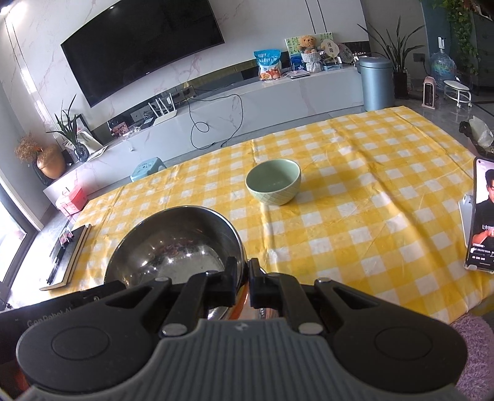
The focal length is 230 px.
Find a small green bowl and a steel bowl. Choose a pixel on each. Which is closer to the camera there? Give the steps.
Small green bowl: pixel (273, 182), depth ~ 43.2 cm
Steel bowl: pixel (175, 246), depth ~ 18.5 cm
Compare the depths: 18.5 < 43.2
Closer: steel bowl
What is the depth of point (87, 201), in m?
1.786
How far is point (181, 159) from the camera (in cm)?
165.3
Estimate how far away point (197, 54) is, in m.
1.434
